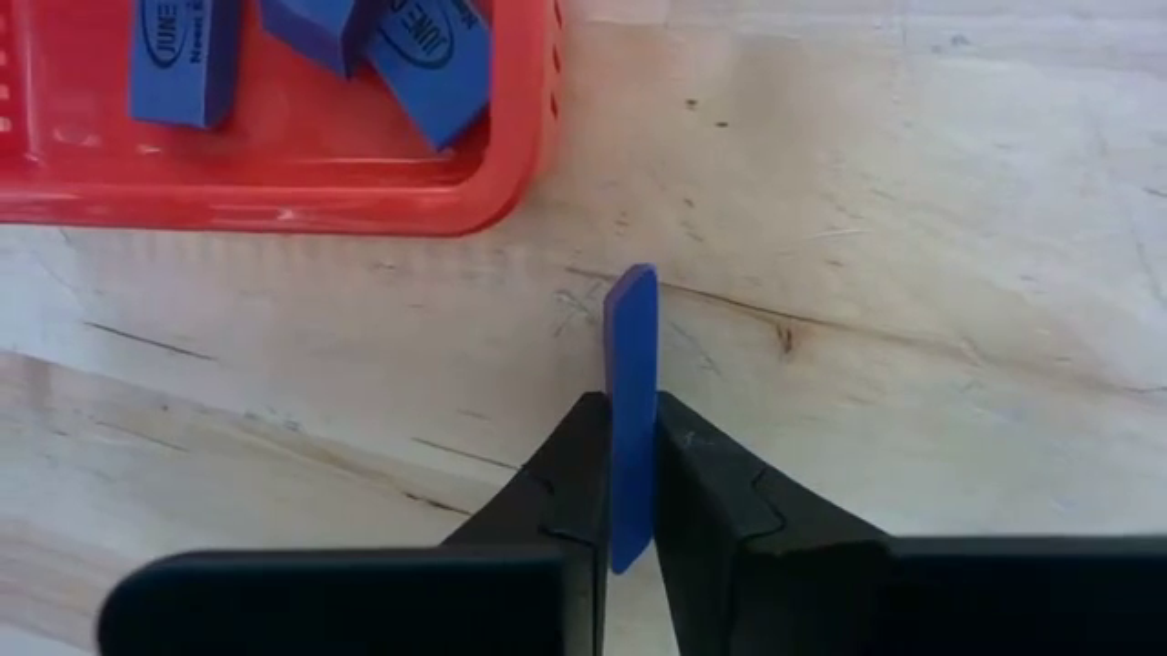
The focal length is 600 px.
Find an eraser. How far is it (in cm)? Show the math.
Location: (188, 30)
Endpoints: (131, 59), (237, 65)
Size in the image = √((237 - 131)² + (65 - 59)²) = 106 px
True size ≈ 2.0 cm
Distance from the camera = focal length · true size / size in the image = 600 · 2.0 / 106 = 11.3 cm
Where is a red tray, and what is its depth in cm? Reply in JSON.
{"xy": [318, 164], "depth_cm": 12.0}
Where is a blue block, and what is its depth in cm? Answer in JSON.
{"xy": [334, 48], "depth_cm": 10.3}
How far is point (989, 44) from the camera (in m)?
0.093
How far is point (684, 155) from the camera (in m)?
0.106
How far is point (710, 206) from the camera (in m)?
0.106
